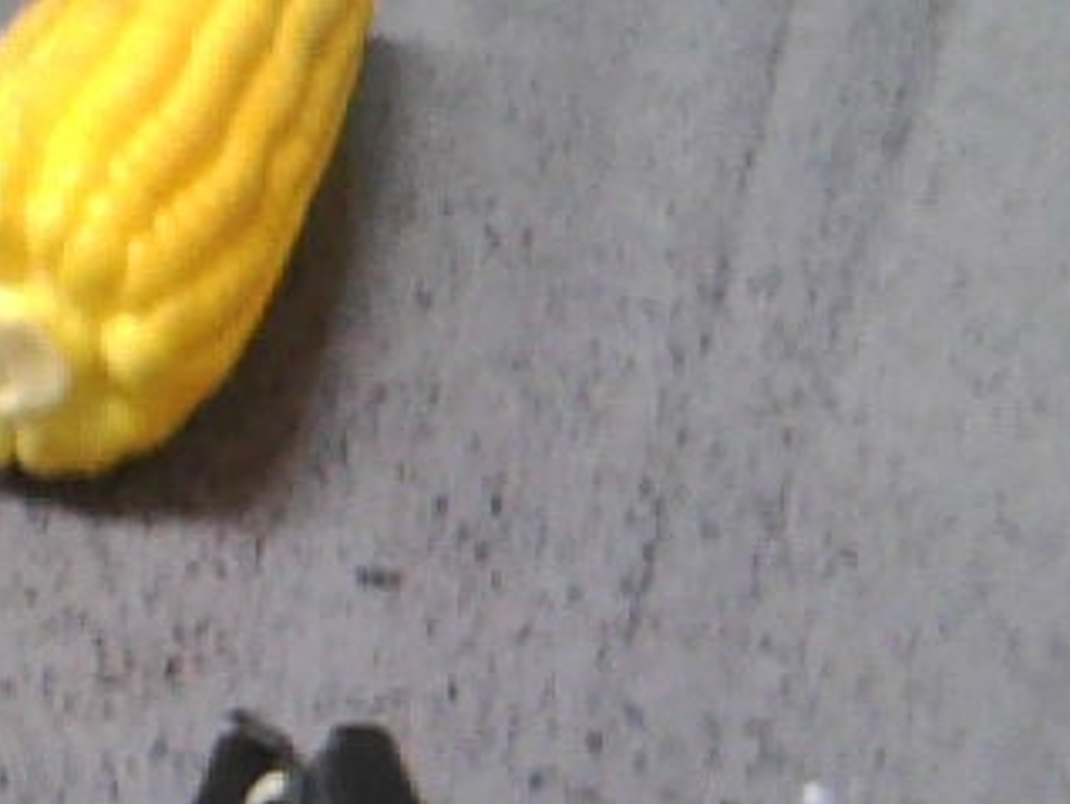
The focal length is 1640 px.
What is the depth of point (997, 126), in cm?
33.4
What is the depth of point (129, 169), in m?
0.200
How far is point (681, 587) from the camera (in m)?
0.212
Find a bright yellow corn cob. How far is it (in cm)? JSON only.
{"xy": [72, 237], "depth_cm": 19.3}
